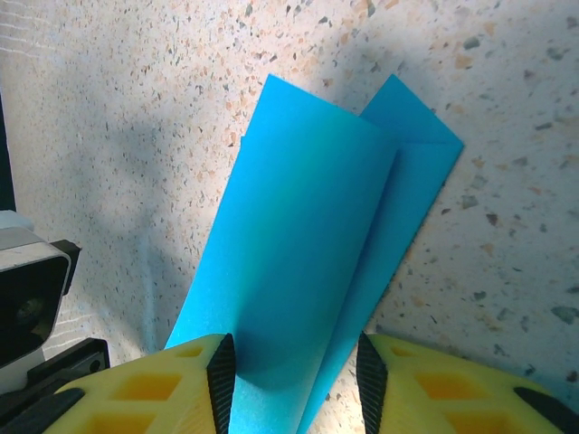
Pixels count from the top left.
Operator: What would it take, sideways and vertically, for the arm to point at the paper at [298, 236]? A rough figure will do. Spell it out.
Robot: Right zero centimetres, up three centimetres
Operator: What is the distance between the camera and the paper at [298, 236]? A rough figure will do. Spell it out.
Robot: Eight centimetres
